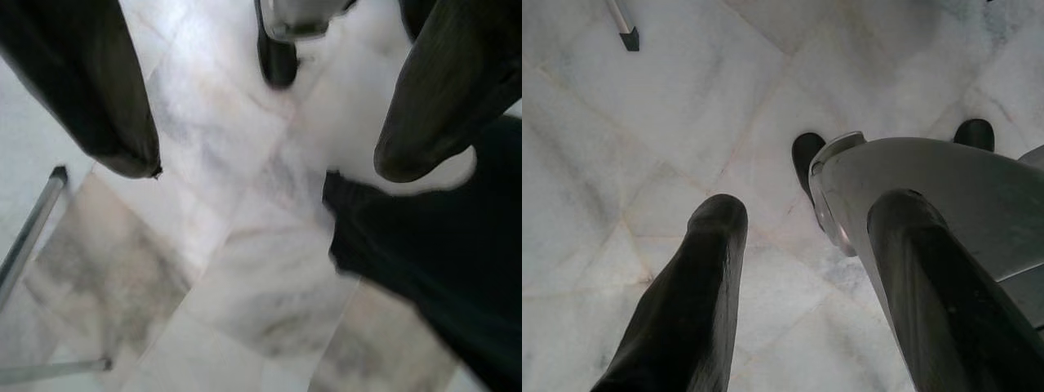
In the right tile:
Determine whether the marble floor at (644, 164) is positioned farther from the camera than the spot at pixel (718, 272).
yep
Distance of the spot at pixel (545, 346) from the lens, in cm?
65.7 cm
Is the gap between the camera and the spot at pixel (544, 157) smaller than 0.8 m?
yep
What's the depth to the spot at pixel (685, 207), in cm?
60.2 cm
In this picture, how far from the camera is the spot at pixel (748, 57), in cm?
55.8 cm
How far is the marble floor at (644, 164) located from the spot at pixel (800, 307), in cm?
39.7 cm
